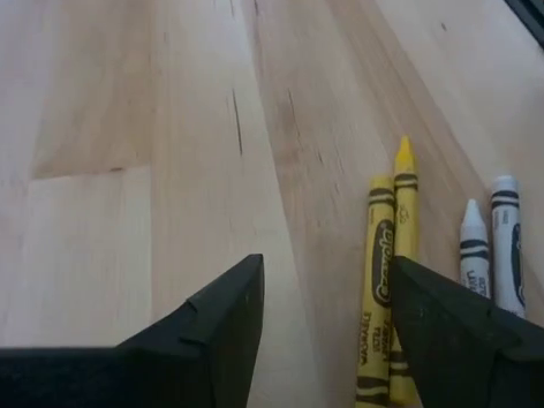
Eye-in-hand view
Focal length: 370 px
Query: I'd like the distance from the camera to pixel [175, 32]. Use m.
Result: 0.181m.
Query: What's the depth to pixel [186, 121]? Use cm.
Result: 15.3cm.
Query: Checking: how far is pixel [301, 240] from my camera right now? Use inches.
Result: 4.9in.
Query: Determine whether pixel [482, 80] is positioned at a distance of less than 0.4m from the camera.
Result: Yep.
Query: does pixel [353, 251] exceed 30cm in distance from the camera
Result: Nope.
